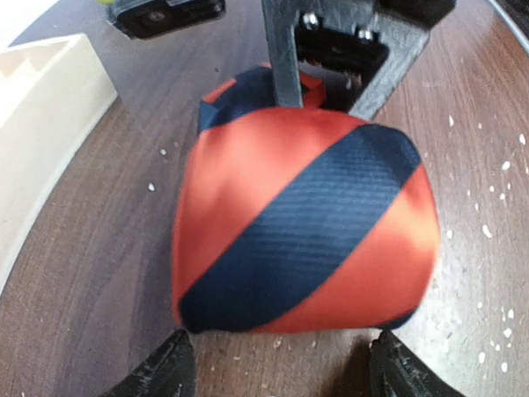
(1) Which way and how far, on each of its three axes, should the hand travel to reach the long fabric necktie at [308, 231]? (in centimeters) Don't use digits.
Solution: Right by one centimetre; up by five centimetres; back by one centimetre
